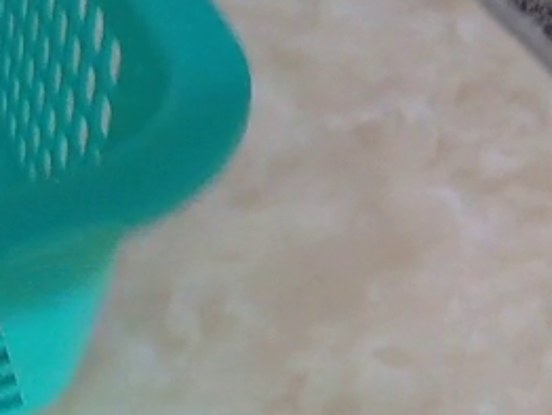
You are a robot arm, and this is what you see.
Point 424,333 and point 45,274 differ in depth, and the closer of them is point 45,274.
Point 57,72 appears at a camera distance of 20 cm.
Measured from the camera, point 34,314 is 16 cm away.
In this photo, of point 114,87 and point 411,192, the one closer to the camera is point 114,87.
